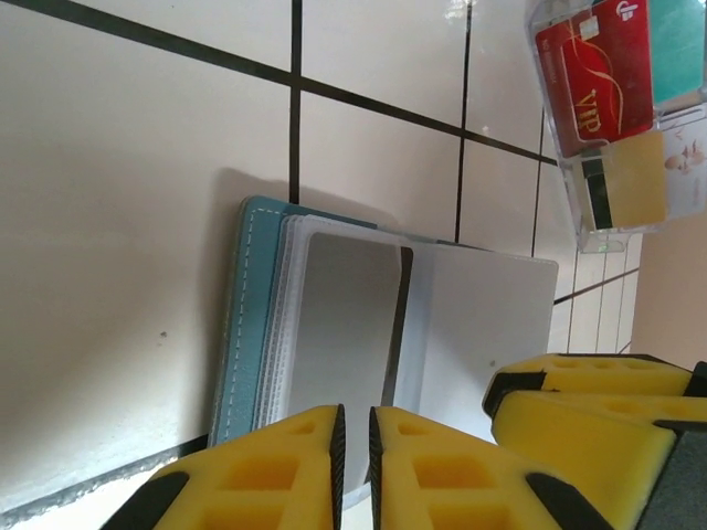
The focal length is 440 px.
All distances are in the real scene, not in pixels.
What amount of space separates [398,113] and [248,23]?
6.7 cm

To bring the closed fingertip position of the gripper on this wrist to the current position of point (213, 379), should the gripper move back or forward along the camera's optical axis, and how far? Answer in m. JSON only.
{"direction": "forward", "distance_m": 0.024}

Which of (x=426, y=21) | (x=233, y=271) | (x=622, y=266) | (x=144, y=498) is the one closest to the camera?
(x=144, y=498)

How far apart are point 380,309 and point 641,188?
0.262 meters

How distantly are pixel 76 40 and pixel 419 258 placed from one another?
0.390ft

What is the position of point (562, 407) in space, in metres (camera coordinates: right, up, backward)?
(0.054, -0.036, -0.110)

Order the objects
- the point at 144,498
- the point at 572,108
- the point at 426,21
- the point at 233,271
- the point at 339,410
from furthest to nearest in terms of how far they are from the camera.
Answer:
1. the point at 572,108
2. the point at 426,21
3. the point at 233,271
4. the point at 339,410
5. the point at 144,498

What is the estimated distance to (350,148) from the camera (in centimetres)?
14.7

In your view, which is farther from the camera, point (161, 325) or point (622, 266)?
point (622, 266)

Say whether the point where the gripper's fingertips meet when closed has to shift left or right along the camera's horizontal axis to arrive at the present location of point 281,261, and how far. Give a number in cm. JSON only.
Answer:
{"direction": "left", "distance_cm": 2.0}

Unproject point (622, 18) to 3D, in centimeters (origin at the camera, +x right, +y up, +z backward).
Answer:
(14.4, 13.2, -23.0)

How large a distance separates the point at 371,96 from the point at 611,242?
0.958 feet

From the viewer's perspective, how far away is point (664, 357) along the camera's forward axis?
61.2cm

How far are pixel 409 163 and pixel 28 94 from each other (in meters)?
0.123

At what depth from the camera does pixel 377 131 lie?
0.511ft

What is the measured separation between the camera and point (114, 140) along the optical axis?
0.093m

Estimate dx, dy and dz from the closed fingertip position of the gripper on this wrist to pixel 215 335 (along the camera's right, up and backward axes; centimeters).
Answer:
(-3.8, 1.6, -2.3)

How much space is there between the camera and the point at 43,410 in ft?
0.291

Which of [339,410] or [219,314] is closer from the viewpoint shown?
[339,410]

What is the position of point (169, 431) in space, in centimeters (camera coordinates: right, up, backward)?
(-4.6, -4.1, -10.9)

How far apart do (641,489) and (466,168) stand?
14.6cm

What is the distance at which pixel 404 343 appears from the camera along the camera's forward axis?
0.162 metres

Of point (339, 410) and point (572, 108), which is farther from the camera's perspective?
point (572, 108)

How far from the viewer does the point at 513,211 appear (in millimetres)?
250

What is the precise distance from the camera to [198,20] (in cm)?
10.4

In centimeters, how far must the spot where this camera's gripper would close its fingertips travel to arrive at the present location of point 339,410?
1.0

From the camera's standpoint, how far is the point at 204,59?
106 millimetres
